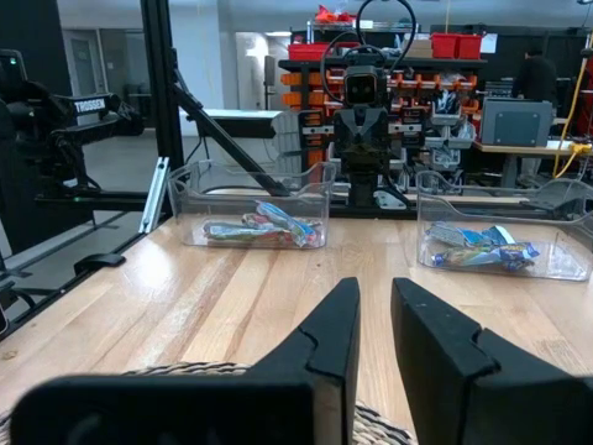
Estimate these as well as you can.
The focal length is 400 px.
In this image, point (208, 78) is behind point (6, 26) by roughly 2.55 m.
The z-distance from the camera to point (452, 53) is 2.27 m.
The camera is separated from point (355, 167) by 0.75 m.
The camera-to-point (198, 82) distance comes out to 5.21 m.
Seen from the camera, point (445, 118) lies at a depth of 2.28 m.
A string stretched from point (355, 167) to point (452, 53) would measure 1.94 m.
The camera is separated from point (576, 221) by 0.50 m.
